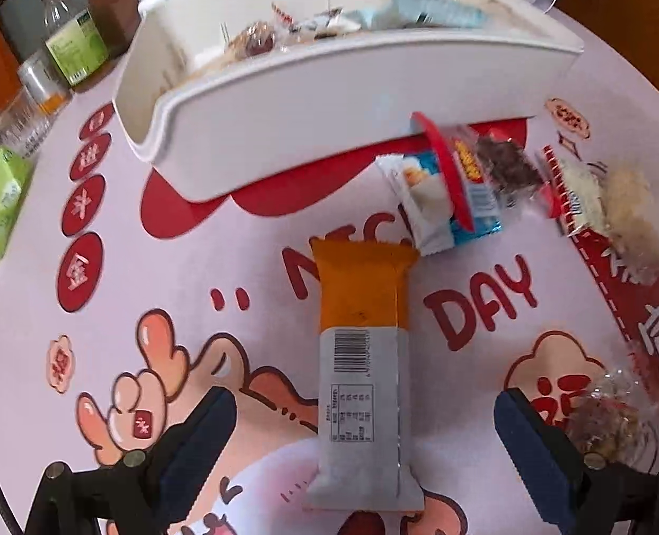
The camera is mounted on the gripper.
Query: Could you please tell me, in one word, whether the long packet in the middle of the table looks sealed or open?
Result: Sealed
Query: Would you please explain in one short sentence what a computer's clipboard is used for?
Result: A clipboard temporarily holds copied or cut data so that it can be pasted elsewhere.
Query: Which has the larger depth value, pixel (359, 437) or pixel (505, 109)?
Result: Pixel (505, 109).
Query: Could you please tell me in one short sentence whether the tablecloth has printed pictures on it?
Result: Yes, the tablecloth has printed pictures on it.
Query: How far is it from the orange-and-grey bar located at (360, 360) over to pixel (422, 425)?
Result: 46 mm.
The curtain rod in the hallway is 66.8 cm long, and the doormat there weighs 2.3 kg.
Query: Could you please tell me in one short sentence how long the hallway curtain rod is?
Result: The hallway curtain rod is 66.8 cm long.
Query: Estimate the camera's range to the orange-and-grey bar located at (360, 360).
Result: 133 mm.
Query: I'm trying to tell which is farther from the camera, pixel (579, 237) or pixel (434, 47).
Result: Pixel (579, 237).
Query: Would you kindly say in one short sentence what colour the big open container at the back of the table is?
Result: The big open container is white.
